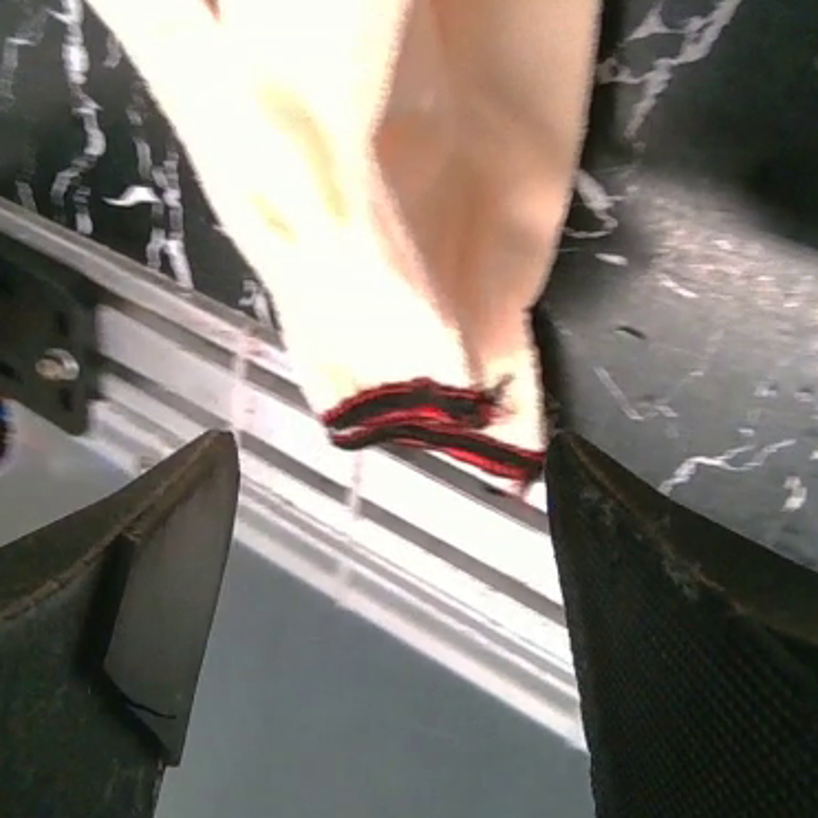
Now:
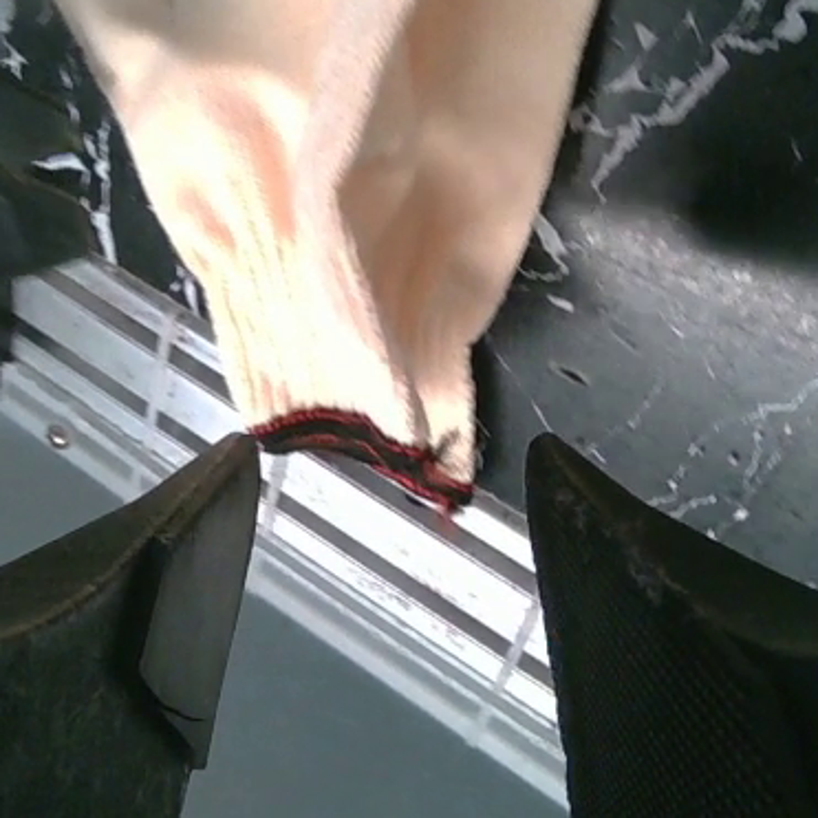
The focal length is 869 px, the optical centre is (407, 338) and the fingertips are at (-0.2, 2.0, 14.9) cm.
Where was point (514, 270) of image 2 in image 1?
[562, 230]
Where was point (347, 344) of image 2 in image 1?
[402, 301]
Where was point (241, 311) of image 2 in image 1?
[302, 302]
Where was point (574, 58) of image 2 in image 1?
[593, 12]
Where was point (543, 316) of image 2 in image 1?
[595, 274]
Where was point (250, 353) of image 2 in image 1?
[315, 344]
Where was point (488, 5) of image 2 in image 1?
out of view
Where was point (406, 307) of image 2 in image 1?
[463, 279]
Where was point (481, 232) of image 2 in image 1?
[526, 196]
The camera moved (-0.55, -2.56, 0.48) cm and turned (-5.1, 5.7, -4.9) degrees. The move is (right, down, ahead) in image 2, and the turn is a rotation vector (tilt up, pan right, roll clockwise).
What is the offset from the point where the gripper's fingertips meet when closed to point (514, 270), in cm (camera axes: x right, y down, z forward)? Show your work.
In image 1: (562, 230)
Lens distortion: small
Without the rotation = (562, 230) rotated by (5.1, -5.7, 4.9) degrees = (488, 162)
Shift in y = 162 − 270 = -108 px
Pixels from centre = 162 − 338 = -176 px
Depth = (focal length × move down − pixels from centre × move ahead) / shift = (869 × (-2.56) − (-176) × 0.48) / (-108) = (-2224.64 − (-84.48)) / (-108) = -2140.16 / (-108) = 19.8 cm
Right of the camera = (x − centre x) × depth / focal length = (514 − 407) × 19.8 / 869 = 2.4 cm
Down from the camera = (y − centre y) × depth / focal length = (270 − 338) × 19.8 / 869 = -1.5 cm
From the fingertips = (right, down, depth) − fingertips = (2.4, -1.5, 19.8) − (-0.2, 2.0, 14.9) = (2.6, -3.5, 4.9) cm
Between the fingers? no
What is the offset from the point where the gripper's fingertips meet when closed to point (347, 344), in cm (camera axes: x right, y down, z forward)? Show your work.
In image 1: (402, 301)
Lens distortion: small
Without the rotation = (402, 301) rotated by (5.1, -5.7, 4.9) degrees = (321, 219)
Shift in y = 219 − 344 = -125 px
Pixels from centre = 219 − 338 = -119 px
Depth = (focal length × move down − pixels from centre × move ahead) / shift = (869 × (-2.56) − (-119) × 0.48) / (-125) = (-2224.64 − (-57.12)) / (-125) = -2167.52 / (-125) = 17.3 cm
Right of the camera = (x − centre x) × depth / focal length = (347 − 407) × 17.3 / 869 = -1.2 cm
Down from the camera = (y − centre y) × depth / focal length = (344 − 338) × 17.3 / 869 = 0.1 cm
From the fingertips = (right, down, depth) − fingertips = (-1.2, 0.1, 17.3) − (-0.2, 2.0, 14.9) = (-1.0, -1.9, 2.4) cm
Between the fingers? no
